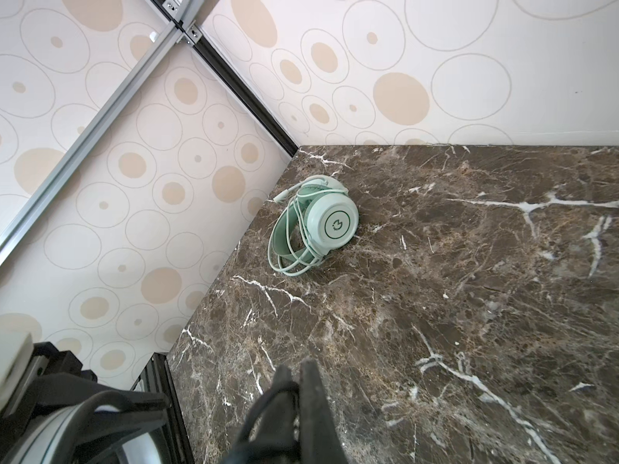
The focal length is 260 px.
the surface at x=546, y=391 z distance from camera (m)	0.27
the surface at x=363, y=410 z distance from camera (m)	0.35
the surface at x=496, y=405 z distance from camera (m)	0.28
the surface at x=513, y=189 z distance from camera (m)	0.37
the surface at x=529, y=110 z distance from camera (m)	0.36
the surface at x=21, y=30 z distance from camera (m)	0.46
